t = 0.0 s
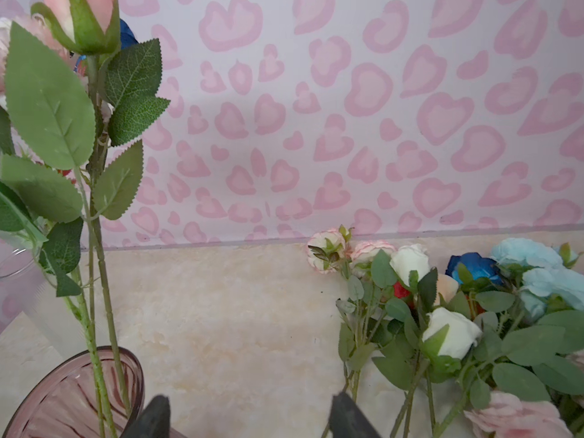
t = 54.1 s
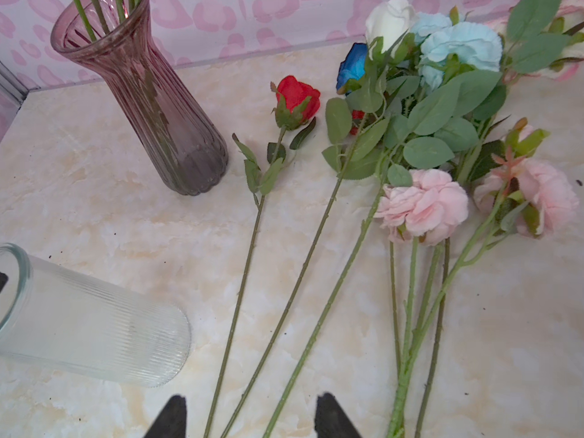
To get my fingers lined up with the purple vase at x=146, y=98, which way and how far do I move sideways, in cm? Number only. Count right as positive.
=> -9.8
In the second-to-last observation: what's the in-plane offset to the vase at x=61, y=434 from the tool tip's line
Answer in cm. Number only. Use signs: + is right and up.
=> -13.6, -13.4
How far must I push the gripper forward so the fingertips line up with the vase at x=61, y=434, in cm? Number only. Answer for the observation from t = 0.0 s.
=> 7.8
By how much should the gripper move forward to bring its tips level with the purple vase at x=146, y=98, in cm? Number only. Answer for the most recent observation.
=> 27.1
